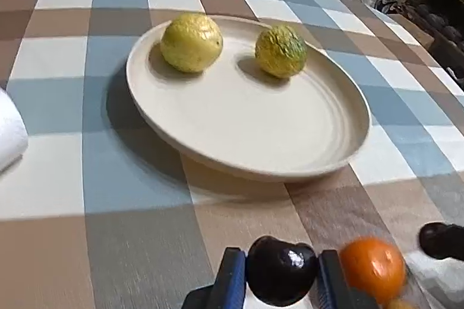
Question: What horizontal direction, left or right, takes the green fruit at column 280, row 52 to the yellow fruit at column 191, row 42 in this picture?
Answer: left

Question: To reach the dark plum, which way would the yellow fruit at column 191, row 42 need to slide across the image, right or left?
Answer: right

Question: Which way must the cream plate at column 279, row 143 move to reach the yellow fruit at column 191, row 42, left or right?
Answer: left

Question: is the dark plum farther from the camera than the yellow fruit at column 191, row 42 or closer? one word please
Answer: closer

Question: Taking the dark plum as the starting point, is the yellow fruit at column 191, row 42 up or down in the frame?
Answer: up

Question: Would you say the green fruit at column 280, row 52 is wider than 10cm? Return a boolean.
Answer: false

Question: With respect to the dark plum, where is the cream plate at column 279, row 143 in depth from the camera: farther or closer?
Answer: farther

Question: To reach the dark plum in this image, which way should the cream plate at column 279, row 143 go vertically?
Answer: down

